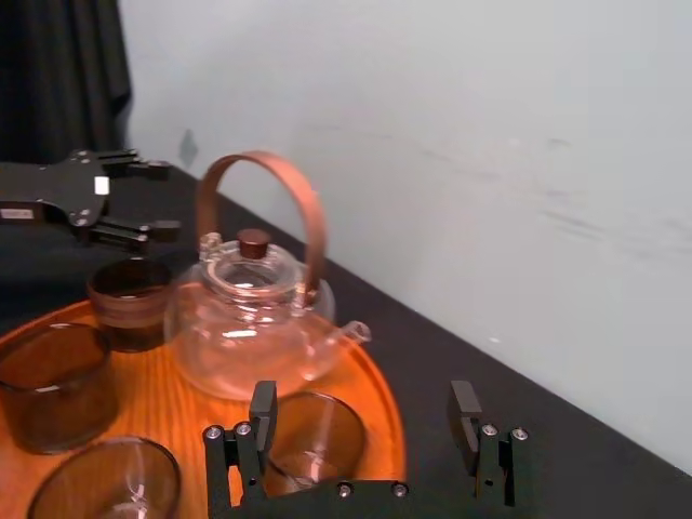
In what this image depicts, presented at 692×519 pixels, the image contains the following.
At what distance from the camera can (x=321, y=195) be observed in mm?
580

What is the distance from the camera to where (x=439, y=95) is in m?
0.425

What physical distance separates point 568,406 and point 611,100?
0.269 meters

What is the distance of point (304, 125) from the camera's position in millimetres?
567

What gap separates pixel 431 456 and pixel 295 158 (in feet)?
1.395

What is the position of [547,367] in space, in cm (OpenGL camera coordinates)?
(19.7, -10.0, -41.9)

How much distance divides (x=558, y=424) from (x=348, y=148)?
1.220 ft

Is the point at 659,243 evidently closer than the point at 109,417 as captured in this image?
No

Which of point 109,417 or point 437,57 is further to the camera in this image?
point 437,57

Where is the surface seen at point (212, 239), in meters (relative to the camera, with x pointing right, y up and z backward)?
(-0.116, 0.023, -0.364)

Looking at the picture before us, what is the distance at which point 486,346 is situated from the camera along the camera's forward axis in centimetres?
46.1

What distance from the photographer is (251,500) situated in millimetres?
135

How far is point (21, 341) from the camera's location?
0.288 m

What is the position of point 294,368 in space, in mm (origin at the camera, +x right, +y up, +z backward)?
(-41, -78, -326)

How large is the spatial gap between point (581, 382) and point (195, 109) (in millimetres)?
711

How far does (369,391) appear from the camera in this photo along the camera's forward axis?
36.9 centimetres

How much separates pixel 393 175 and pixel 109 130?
0.715m

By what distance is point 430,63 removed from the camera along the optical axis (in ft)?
1.387

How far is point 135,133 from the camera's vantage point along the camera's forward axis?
930mm

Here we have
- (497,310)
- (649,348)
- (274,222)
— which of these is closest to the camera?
(649,348)

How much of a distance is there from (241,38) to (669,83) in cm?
52.8

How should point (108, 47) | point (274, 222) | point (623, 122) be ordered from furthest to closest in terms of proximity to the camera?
point (108, 47) > point (274, 222) > point (623, 122)
